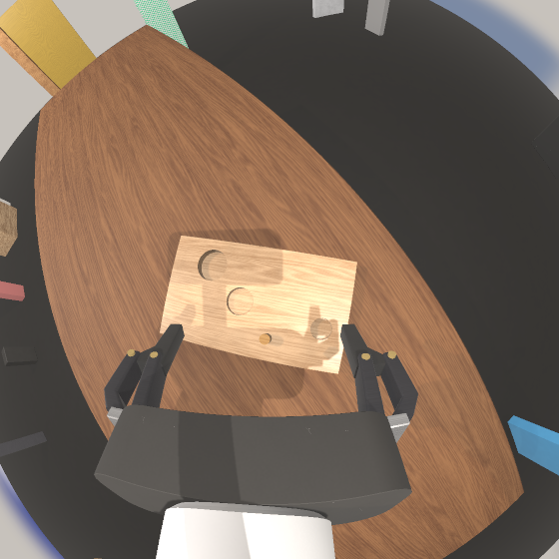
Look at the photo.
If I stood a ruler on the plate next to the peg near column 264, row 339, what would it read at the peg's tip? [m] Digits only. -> 0.014
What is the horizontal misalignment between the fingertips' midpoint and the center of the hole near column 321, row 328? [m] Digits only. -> 0.044
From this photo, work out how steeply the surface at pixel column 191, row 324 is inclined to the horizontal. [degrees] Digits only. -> 0
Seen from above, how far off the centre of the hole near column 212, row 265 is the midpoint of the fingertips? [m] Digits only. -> 0.101
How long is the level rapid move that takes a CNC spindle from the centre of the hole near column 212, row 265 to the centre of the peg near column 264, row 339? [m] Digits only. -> 0.101
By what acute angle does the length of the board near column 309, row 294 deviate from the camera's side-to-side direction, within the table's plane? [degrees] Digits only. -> 11
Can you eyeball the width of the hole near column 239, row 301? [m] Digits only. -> 0.030
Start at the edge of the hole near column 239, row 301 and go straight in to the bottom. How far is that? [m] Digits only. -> 0.007
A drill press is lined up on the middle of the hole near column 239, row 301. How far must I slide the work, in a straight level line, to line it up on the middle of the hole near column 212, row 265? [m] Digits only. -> 0.052
